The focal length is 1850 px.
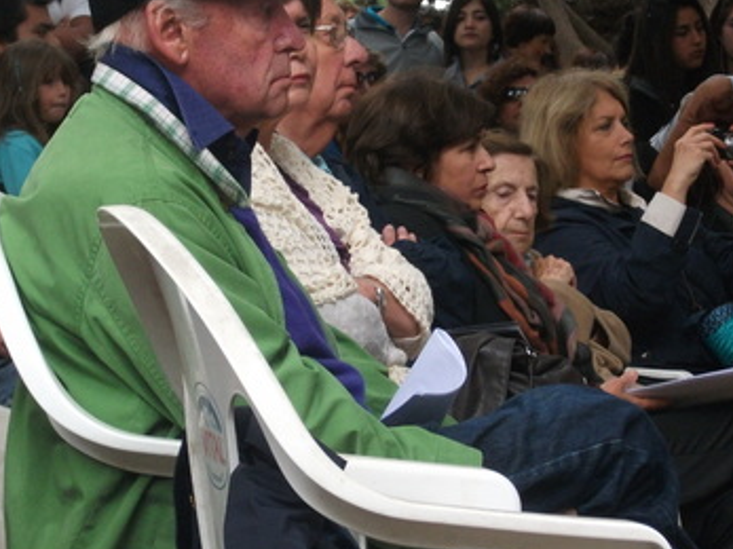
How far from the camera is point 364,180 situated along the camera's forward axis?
4.69 meters

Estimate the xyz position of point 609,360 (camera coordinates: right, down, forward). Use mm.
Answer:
(617, 217, 4728)

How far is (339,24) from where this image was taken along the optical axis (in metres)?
4.45

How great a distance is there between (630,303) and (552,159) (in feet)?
2.09

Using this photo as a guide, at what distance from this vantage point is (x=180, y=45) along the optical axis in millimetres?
2878

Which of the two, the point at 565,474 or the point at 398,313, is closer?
the point at 565,474

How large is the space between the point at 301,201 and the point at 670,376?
126cm

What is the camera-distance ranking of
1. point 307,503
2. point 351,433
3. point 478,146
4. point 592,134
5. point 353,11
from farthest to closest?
point 353,11 > point 592,134 > point 478,146 > point 351,433 > point 307,503

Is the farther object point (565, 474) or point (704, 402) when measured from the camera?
point (704, 402)

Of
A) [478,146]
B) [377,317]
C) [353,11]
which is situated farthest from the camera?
[353,11]

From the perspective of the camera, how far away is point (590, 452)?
273 centimetres

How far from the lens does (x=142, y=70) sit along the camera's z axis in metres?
2.83

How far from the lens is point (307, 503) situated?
81.0 inches

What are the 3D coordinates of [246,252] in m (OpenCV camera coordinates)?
(-0.18, -0.03, 2.73)

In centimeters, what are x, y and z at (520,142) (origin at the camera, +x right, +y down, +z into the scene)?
(44, -37, 524)

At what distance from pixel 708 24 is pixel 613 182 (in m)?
2.94

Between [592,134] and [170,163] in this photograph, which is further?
[592,134]

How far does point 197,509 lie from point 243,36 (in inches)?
34.9

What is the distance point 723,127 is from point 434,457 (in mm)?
3807

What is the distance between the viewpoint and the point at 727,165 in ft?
19.0

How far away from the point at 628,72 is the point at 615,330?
3190mm

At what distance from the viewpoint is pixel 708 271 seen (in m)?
5.63

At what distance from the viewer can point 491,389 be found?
3.64m
